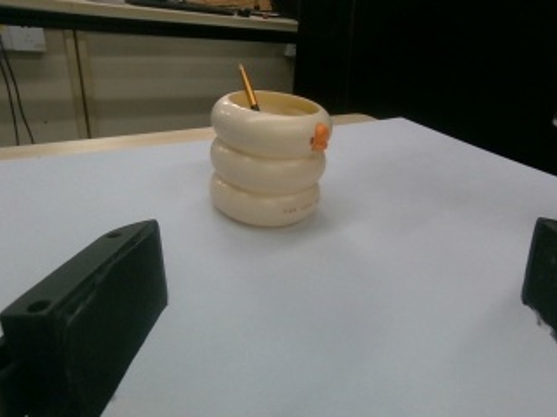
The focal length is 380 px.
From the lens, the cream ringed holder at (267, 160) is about 30 centimeters away.
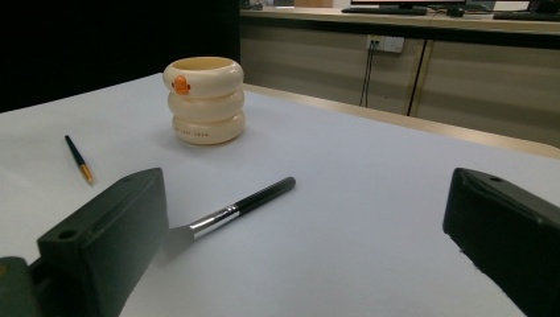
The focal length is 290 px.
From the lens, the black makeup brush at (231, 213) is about 26 centimeters away.
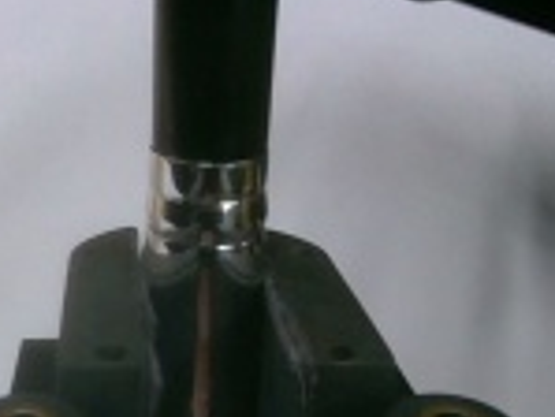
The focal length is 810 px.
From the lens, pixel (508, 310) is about 32 centimeters away.
